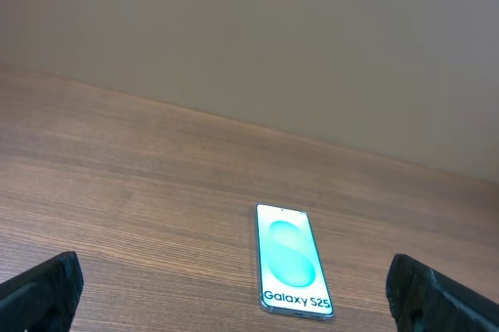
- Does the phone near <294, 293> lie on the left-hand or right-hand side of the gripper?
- right
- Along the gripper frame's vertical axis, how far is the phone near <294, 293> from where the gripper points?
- down: 17.7 cm
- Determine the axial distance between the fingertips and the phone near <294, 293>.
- 14.3 cm
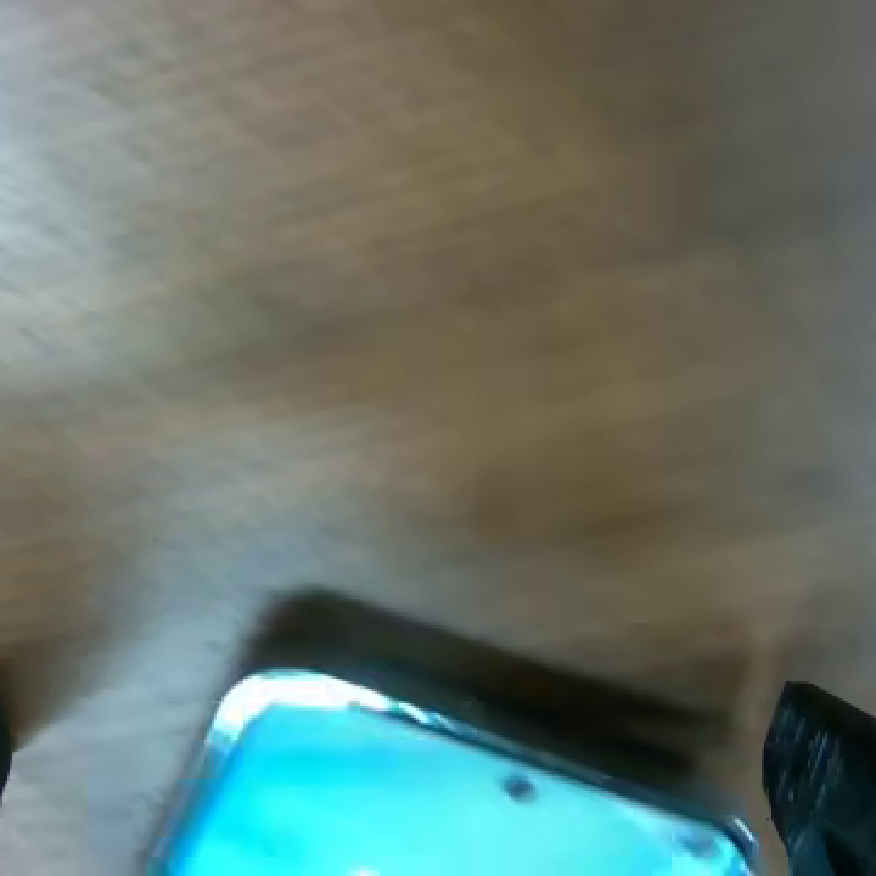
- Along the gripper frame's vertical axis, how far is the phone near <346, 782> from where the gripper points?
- down: 1.2 cm
